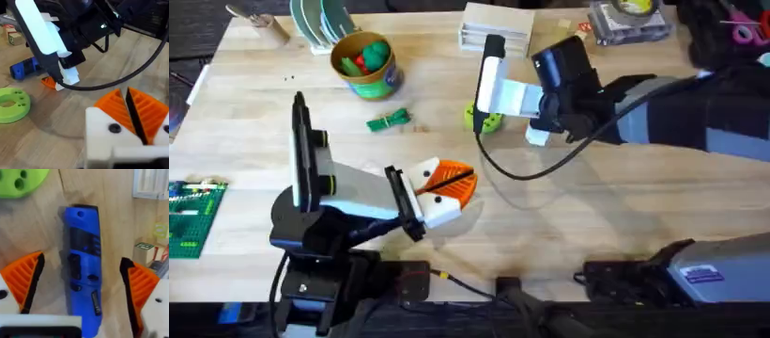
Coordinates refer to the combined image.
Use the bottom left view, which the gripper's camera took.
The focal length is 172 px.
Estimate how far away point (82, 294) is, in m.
0.218
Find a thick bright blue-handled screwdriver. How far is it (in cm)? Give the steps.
Location: (83, 265)
Endpoints: (68, 272), (101, 270)
Span in the image = √((101 - 68)² + (272 - 270)²) = 33 px
Actual span ≈ 4.2 cm
Depth = focal length × actual span / span in the image = 172 × 4.2 / 33 = 21.9 cm
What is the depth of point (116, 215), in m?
0.275
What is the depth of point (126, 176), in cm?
26.2
